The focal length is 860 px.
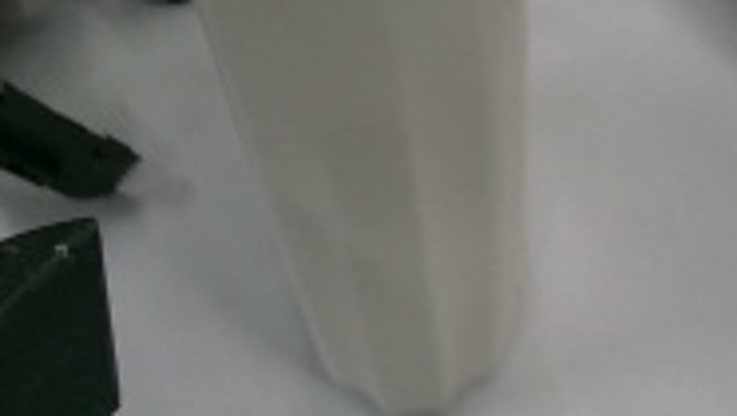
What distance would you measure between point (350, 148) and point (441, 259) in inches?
1.37

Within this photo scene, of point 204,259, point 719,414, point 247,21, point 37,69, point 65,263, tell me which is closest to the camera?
point 65,263

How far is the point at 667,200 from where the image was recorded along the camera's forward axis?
0.226m

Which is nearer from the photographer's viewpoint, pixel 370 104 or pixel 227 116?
pixel 370 104

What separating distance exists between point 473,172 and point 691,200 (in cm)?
10.3

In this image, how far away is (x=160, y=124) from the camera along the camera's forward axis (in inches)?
10.53

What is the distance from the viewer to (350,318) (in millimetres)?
176

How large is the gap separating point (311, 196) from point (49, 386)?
0.074 metres

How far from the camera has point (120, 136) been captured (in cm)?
26.7

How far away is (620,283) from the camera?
21.3cm

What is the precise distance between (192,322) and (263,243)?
2.8 cm

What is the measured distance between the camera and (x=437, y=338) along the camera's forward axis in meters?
0.179

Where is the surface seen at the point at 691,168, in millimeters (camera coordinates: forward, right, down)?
(231, 89, -11)

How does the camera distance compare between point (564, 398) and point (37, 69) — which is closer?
point (564, 398)

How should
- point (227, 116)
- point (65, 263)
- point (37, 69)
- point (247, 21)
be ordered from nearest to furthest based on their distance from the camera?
point (65, 263)
point (247, 21)
point (227, 116)
point (37, 69)

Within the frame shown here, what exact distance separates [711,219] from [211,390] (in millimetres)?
134

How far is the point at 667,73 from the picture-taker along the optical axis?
25.2 centimetres

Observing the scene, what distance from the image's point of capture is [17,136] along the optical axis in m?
0.224

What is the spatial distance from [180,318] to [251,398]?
3.1cm

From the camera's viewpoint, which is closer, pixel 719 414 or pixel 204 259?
pixel 719 414

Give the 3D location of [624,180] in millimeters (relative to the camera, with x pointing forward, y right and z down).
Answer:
(231, 70, -8)

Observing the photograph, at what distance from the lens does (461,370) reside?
0.194 meters

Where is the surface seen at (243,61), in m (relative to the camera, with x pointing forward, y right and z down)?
(0.130, -0.018, -0.022)
